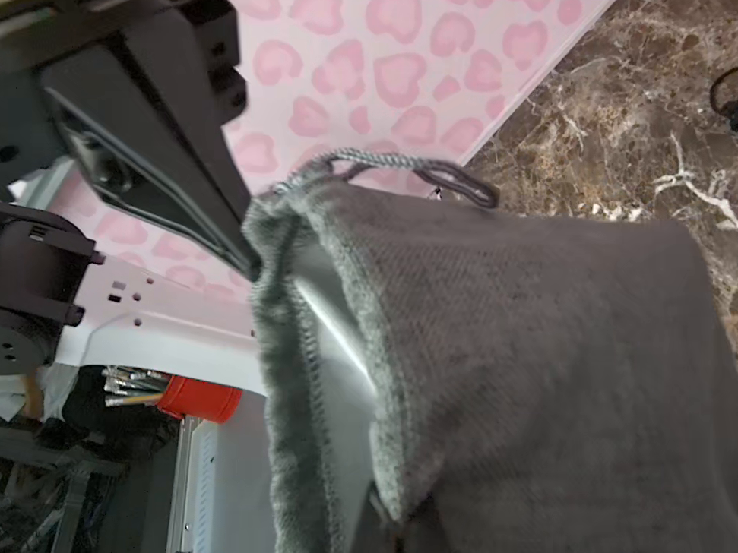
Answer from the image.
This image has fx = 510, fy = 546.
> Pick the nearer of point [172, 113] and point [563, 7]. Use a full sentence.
Of point [172, 113] and point [563, 7], the shallower in depth is point [172, 113].
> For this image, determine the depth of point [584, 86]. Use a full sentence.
From the lens, point [584, 86] is about 53.9 cm away.
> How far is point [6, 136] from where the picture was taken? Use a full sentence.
The image puts point [6, 136] at a depth of 16.2 cm.
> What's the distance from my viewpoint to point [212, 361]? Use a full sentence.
From the viewpoint of this photo, point [212, 361] is 38.8 cm away.
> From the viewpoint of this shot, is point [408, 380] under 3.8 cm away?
No.
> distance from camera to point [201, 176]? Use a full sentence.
The z-distance from the camera to point [201, 176] is 15.7 cm.
